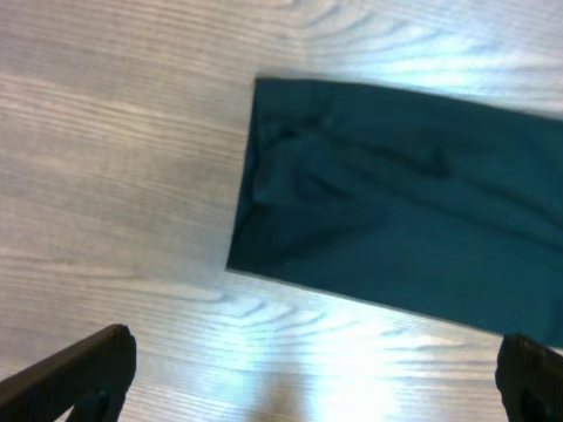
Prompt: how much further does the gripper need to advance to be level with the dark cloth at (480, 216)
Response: 252 mm forward.

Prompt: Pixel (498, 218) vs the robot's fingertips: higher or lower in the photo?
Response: Pixel (498, 218) is higher in the photo.

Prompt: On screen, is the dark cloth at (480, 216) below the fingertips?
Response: No.

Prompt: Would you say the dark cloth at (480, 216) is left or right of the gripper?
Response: I'm going with right.

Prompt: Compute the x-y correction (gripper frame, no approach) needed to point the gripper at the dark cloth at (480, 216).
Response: Go 153 mm right and 90 mm down.

